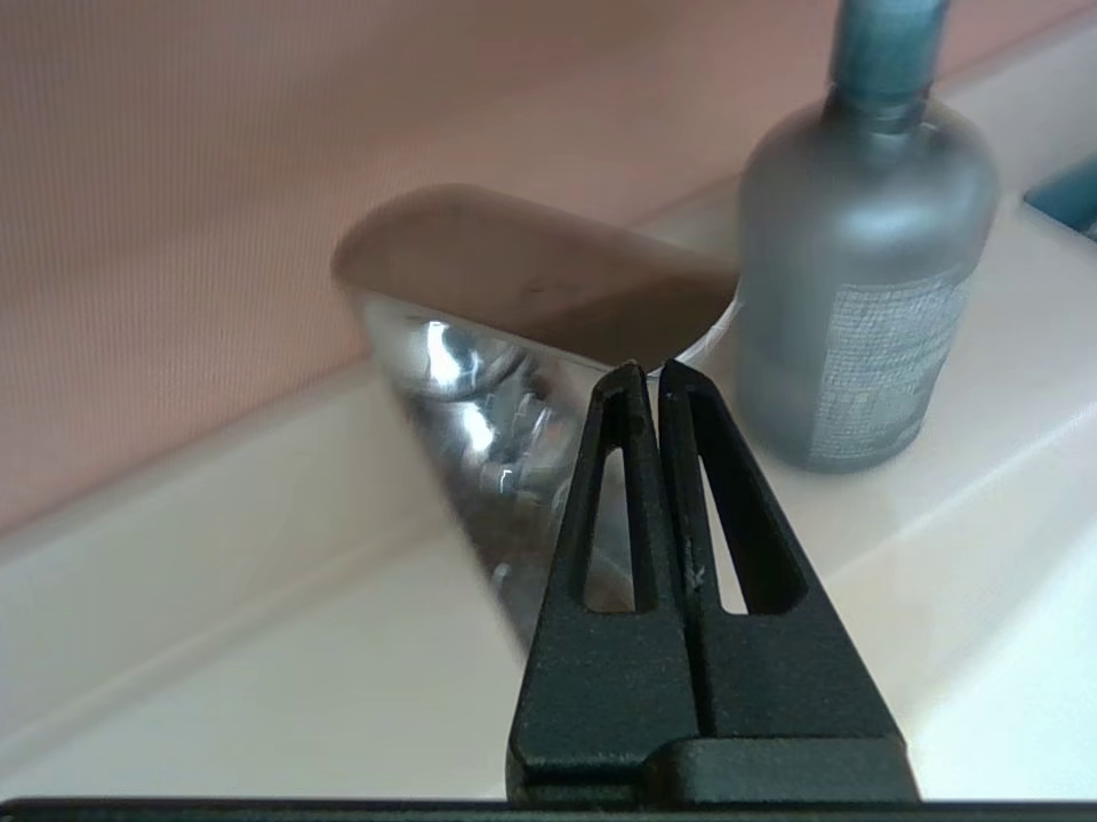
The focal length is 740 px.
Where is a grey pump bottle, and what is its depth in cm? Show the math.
Position in the image: (865, 274)
Endpoints: (739, 234), (987, 238)
Size in the image = sqrt((987 - 739)^2 + (238 - 234)^2) = 248 px
True size: about 6.6 cm
Distance = focal length * true size / size in the image = 740 * 6.6 / 248 = 19.7 cm
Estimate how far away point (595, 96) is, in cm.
27.8
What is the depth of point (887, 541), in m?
0.275
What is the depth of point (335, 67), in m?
0.229
